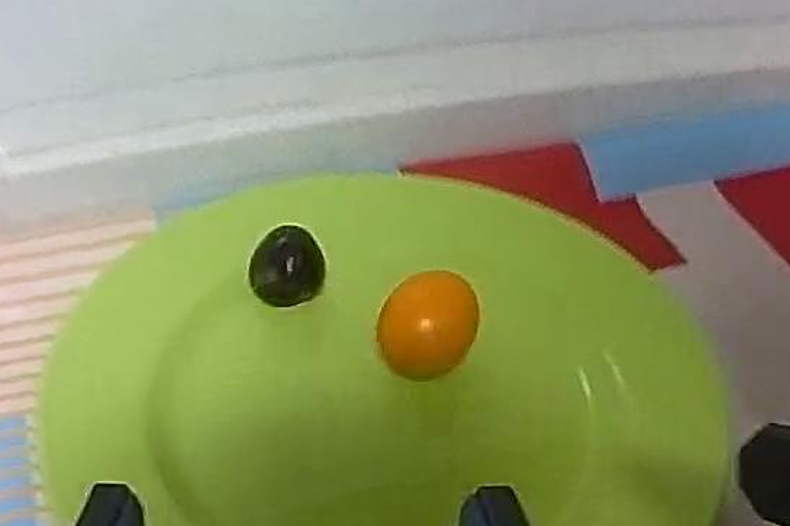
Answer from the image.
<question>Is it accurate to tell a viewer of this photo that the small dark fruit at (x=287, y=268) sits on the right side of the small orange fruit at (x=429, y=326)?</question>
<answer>No</answer>
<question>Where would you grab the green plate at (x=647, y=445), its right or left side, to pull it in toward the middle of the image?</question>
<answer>Left</answer>
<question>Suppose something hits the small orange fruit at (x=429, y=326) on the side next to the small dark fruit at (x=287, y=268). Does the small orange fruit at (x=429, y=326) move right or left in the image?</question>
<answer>Right</answer>
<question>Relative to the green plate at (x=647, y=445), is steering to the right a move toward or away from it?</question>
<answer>Toward</answer>
